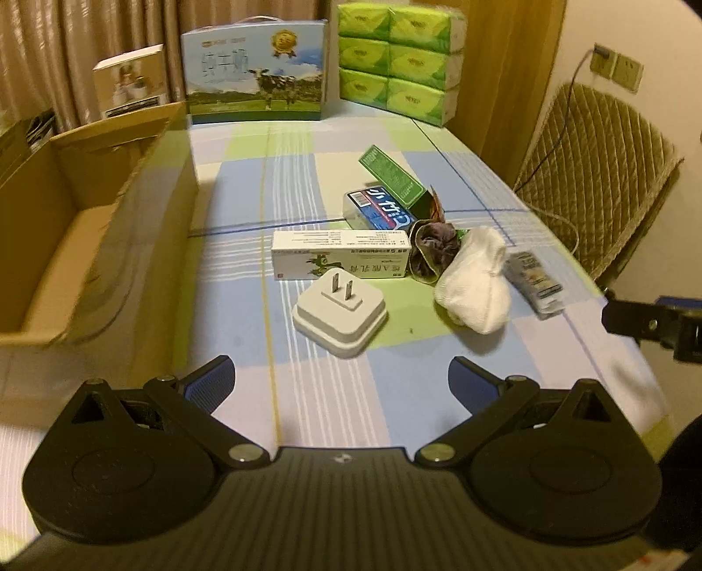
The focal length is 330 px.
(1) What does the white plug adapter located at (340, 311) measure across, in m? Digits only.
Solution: 0.065
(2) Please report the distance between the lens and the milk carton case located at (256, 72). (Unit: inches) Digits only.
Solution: 20.1
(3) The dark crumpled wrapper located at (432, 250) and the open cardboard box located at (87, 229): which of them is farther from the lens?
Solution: open cardboard box
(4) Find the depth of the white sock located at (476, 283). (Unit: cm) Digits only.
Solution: 24.1
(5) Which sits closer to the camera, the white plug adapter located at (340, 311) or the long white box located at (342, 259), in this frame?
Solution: white plug adapter
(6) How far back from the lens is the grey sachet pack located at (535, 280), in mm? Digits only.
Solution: 294
